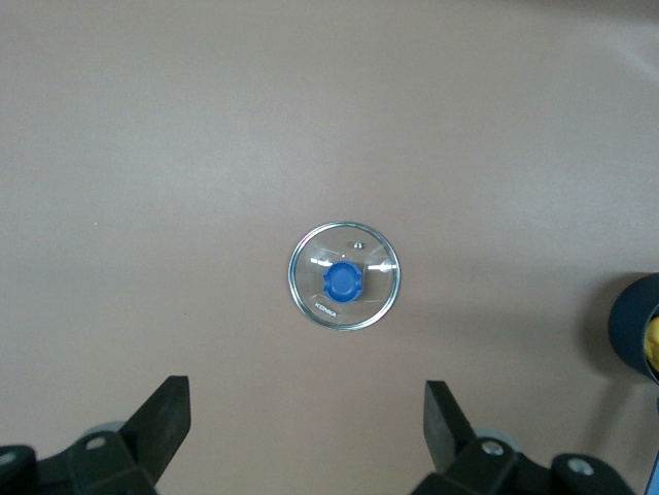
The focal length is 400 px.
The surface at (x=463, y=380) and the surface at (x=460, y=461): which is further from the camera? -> the surface at (x=463, y=380)
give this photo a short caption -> glass lid on a plain surface between gripper jaws
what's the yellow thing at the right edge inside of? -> a dark blue container
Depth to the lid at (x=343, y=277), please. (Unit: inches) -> 22.4 inches
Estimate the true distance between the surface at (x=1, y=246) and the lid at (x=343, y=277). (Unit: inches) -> 22.6 inches
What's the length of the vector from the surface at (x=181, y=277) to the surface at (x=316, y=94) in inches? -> 14.2 inches
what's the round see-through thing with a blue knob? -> a glass pot lid
